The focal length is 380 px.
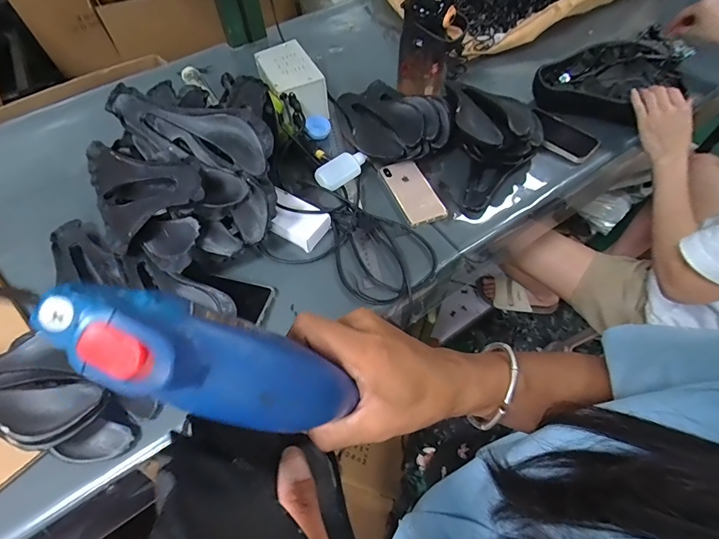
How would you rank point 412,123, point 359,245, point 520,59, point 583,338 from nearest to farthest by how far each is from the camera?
1. point 359,245
2. point 412,123
3. point 520,59
4. point 583,338

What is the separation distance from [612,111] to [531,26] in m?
0.32

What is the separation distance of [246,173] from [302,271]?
16.8 cm

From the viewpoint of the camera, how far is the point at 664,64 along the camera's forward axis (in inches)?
27.42

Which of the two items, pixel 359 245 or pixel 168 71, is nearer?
pixel 359 245

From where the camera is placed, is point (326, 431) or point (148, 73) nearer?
point (326, 431)

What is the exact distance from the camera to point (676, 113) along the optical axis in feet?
2.09

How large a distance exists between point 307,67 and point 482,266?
902 mm

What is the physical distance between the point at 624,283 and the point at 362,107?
2.158 ft

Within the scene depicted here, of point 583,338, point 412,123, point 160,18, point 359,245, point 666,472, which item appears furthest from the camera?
point 160,18

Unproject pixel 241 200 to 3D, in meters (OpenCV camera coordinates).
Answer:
(-0.167, -0.098, 0.545)

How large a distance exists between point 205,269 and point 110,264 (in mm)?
148

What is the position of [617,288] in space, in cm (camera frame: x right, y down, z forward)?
(54.4, 4.1, 80.9)

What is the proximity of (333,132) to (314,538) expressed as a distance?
2.301ft

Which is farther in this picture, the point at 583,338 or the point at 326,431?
the point at 583,338

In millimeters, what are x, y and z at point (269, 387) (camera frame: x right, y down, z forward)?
(-40, 52, 169)

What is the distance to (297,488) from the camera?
20.2 centimetres

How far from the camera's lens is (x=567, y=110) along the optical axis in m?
0.75

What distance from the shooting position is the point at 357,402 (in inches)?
8.40

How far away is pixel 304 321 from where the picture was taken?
204 mm

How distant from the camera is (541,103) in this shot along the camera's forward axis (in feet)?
2.52

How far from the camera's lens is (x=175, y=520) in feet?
0.44

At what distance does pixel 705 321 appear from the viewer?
0.69 m
